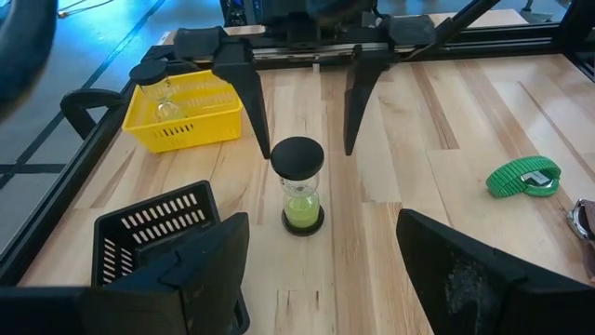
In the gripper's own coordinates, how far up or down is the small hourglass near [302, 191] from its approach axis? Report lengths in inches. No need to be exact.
2in down
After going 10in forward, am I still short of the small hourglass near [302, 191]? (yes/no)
no
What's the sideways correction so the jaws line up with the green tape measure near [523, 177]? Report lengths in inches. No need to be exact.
9in right
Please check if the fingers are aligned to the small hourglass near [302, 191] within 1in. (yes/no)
no
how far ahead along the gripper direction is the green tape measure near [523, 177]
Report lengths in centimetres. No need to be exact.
20cm
